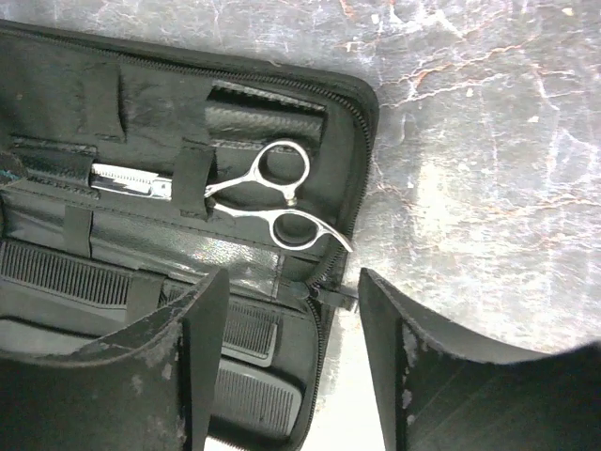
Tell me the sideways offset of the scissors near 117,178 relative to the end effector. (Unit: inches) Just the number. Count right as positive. -4.0
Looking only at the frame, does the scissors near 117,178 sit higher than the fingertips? yes
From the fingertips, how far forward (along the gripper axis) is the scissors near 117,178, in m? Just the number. 0.077
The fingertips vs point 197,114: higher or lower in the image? lower
